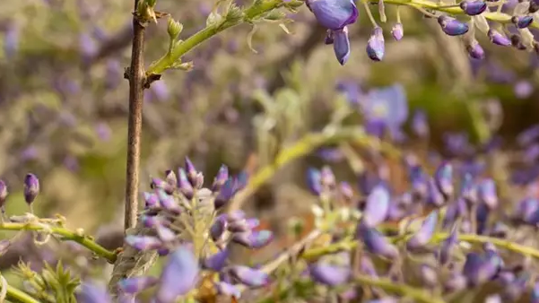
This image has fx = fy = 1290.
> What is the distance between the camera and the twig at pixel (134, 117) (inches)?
15 in.
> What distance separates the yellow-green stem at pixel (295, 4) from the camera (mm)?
388 mm.
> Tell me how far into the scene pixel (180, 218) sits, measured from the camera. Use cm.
38 cm.
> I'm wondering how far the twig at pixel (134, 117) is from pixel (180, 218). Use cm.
3 cm.
